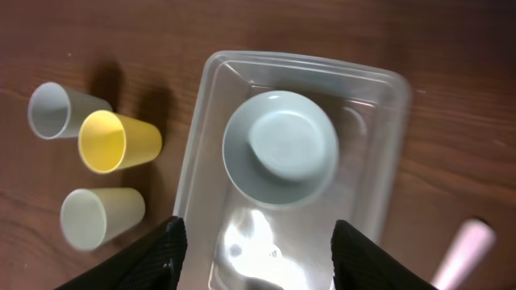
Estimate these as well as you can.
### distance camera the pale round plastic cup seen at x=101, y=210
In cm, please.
about 33.6 cm

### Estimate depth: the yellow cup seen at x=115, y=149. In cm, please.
about 34.9 cm

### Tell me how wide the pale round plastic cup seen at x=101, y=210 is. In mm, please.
about 66 mm

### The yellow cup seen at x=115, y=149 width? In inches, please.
about 2.5 in

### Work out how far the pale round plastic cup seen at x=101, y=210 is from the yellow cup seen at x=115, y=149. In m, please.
about 0.081 m

